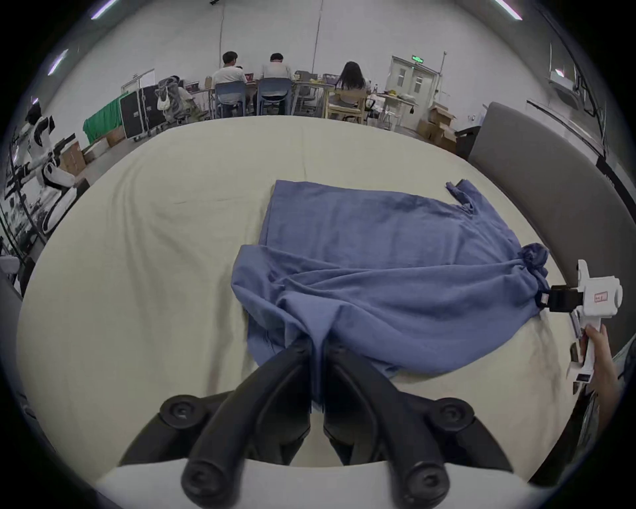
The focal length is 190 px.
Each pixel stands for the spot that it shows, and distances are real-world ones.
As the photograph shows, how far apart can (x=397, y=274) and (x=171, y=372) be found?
26.1 cm

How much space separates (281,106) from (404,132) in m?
3.62

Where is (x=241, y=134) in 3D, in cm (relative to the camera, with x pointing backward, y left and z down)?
(-54.7, 27.3, -43.0)

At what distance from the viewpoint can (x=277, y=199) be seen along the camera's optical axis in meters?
0.30

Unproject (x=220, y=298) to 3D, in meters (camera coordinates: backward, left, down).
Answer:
(-0.180, 0.103, 0.045)

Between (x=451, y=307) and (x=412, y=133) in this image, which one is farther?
(x=412, y=133)

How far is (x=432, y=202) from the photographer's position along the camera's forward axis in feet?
1.10

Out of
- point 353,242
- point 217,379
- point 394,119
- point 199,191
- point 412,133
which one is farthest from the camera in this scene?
point 412,133

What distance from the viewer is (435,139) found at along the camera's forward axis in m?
3.94

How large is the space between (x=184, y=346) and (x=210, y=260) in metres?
0.11

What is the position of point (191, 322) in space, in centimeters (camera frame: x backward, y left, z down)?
(-15.7, 13.0, 6.9)

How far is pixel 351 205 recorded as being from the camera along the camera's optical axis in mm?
300

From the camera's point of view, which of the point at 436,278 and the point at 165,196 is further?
the point at 165,196

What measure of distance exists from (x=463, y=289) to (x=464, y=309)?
0.089ft

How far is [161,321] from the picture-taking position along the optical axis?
0.489 feet

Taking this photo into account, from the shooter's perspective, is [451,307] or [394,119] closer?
[451,307]

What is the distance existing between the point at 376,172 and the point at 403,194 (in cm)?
12.6

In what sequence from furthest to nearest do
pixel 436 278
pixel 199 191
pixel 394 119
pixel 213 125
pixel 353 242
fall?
pixel 394 119 > pixel 213 125 > pixel 199 191 > pixel 353 242 > pixel 436 278

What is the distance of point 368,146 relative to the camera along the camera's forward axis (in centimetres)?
57.1

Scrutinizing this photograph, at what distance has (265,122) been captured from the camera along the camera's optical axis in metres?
0.71

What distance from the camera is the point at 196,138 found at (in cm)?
54.3

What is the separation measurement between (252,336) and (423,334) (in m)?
0.17

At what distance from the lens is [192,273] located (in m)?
0.19
